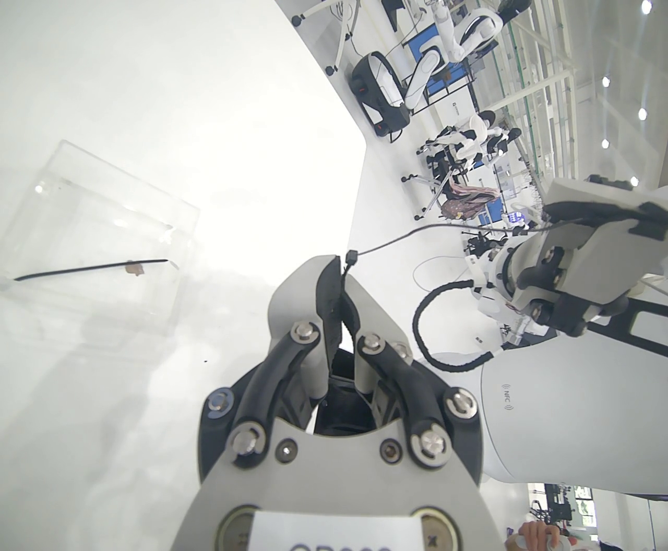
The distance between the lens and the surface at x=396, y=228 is 252.2 centimetres.
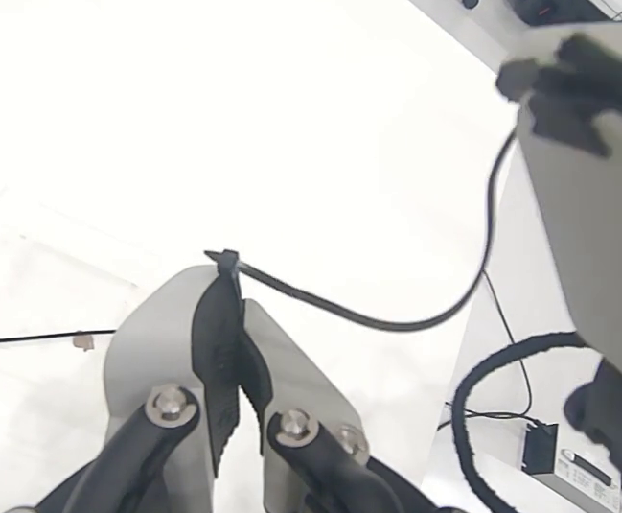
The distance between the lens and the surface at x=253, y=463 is 26.8 centimetres.
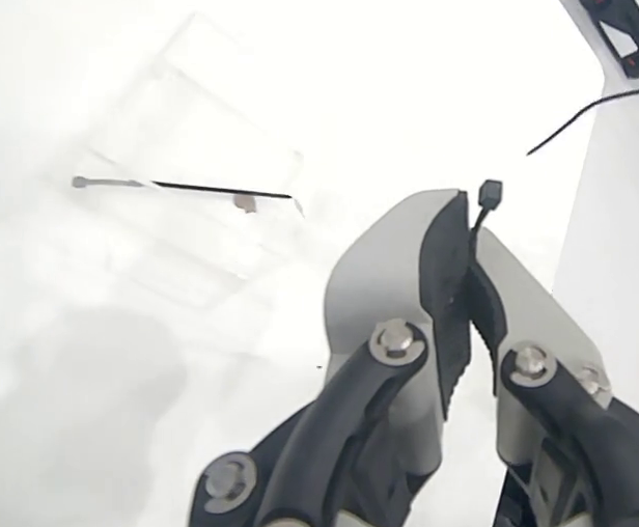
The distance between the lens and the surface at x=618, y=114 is 222.7 centimetres.
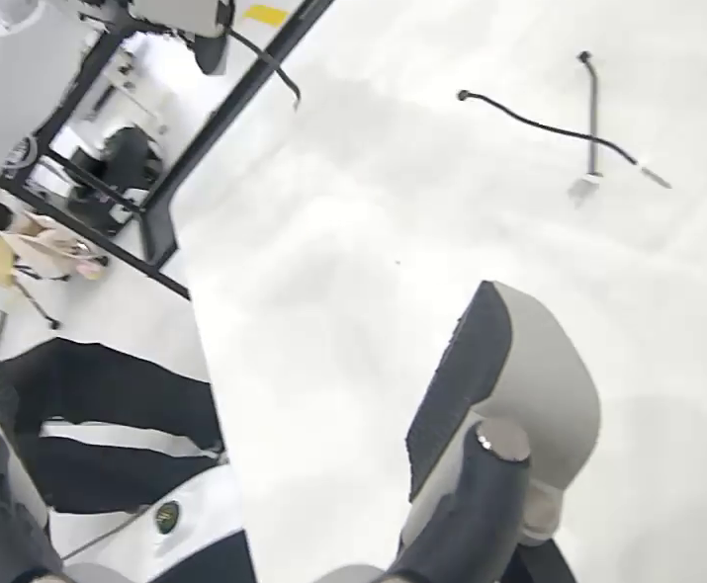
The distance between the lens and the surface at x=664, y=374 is 19.7 centimetres.
